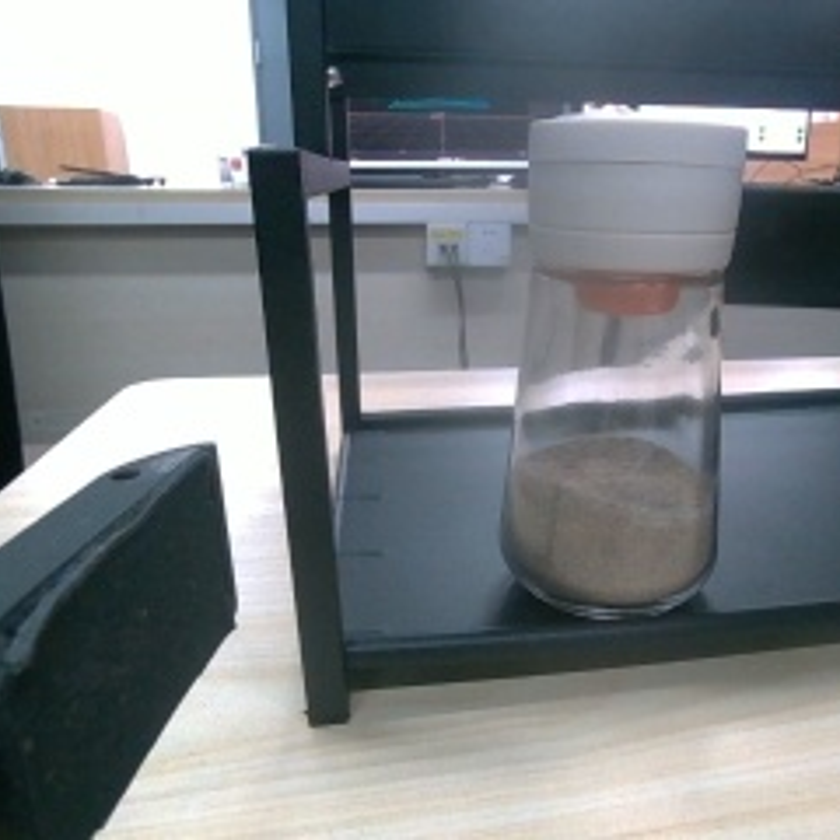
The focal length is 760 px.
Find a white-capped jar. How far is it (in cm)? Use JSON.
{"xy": [621, 369], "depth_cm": 22.7}
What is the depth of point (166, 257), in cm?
154.4
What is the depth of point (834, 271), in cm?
114.3
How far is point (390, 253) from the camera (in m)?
1.621
